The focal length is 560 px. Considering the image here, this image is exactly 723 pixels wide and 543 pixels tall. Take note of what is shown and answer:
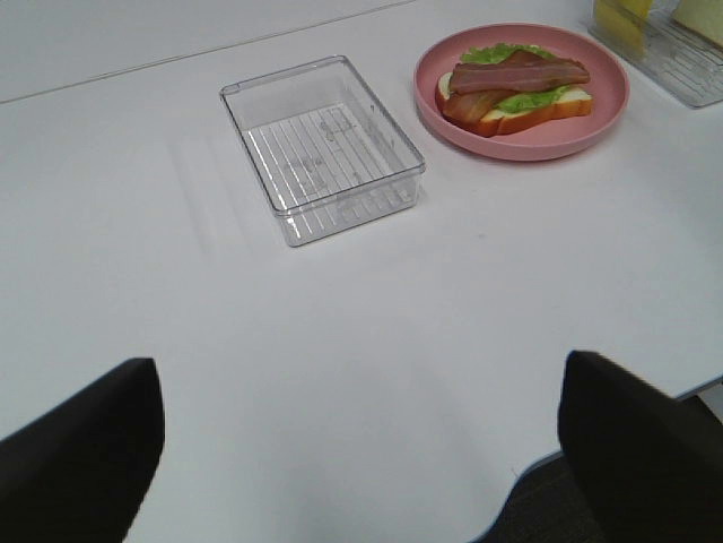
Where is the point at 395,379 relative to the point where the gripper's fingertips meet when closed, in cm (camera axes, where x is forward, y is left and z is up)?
(26.8, -2.6, -6.1)

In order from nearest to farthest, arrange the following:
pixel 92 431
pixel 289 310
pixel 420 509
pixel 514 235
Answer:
pixel 92 431
pixel 420 509
pixel 289 310
pixel 514 235

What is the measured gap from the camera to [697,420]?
8.9 centimetres

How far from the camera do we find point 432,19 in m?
0.703

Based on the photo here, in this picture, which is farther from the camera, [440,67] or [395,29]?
[395,29]

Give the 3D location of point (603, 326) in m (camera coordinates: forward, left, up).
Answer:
(0.408, -0.178, -0.058)

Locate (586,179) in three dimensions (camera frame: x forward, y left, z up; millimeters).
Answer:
(508, -206, 61)

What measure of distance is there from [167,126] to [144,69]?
120 mm

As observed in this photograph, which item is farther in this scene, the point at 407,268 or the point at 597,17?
the point at 597,17

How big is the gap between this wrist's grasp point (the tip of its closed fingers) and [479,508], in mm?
255

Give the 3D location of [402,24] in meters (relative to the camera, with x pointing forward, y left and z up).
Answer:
(0.701, -0.054, 0.278)

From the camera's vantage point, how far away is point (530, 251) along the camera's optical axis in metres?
0.457

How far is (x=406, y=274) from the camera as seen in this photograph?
0.448m

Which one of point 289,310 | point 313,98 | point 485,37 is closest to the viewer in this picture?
point 289,310

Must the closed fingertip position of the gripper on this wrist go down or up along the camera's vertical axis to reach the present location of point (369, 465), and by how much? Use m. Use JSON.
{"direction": "down", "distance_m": 0.105}

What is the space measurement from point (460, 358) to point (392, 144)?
0.213 meters

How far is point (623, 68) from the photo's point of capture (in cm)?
55.9

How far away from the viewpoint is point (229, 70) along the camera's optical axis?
0.652 m

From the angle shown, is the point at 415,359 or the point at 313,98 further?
the point at 313,98

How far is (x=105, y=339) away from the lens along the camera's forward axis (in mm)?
422

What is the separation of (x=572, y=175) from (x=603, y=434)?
0.446 metres

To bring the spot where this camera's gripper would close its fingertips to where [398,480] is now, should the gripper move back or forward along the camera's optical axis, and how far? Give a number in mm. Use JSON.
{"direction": "forward", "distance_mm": 224}

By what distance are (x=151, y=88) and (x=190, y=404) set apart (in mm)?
399

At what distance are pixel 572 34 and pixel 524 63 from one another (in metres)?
0.082

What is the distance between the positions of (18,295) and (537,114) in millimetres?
484

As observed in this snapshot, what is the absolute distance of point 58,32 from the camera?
2.386 feet

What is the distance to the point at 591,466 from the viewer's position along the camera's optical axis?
0.354 feet
